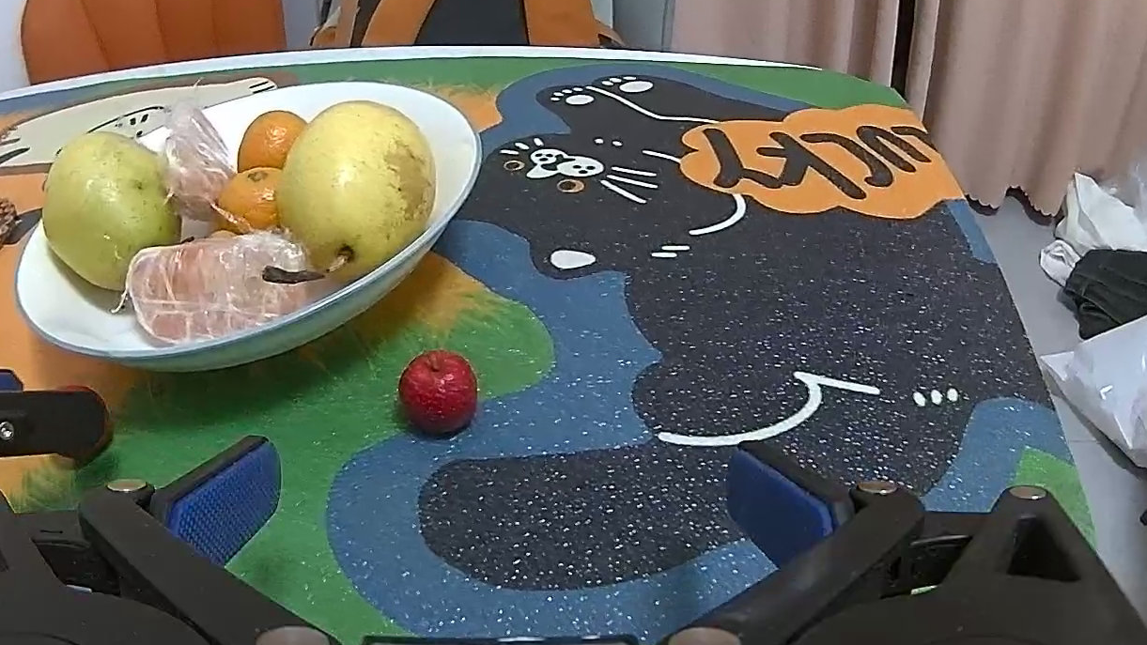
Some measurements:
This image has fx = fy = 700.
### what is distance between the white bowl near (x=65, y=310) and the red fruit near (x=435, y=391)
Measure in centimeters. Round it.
16 cm

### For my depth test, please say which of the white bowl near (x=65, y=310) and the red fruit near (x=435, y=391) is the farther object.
the white bowl

